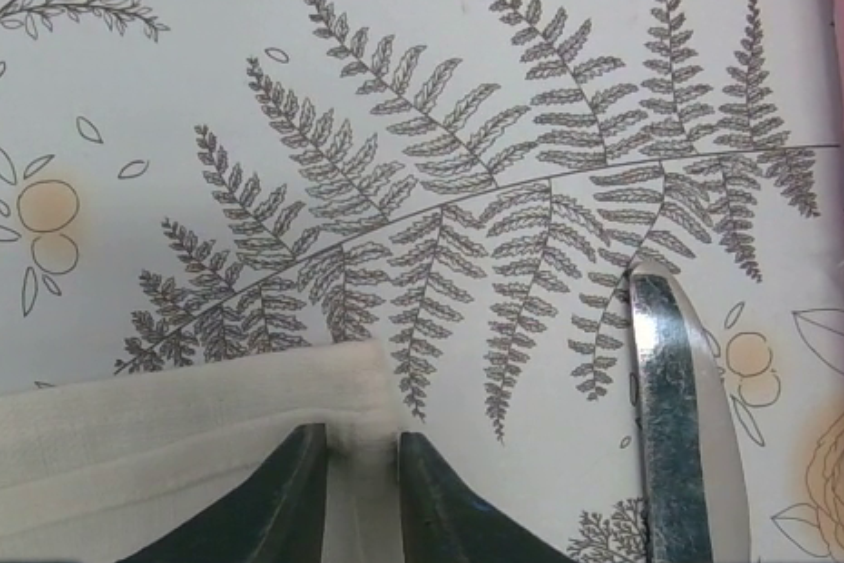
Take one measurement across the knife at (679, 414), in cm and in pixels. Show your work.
True span ≈ 2.0 cm
Endpoints: (640, 418), (729, 411)
Span in the image = sqrt((729 - 640)^2 + (418 - 411)^2) = 89 px
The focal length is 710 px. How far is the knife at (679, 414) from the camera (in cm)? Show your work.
Distance = focal length * true span / span in the image = 710 * 2.0 / 89 = 16.0 cm
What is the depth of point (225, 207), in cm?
15.0
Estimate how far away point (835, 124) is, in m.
0.16
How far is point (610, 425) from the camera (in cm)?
15.6
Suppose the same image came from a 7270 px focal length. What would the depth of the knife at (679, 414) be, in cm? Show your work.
Distance = focal length * true span / span in the image = 7270 * 2.0 / 89 = 163.4 cm
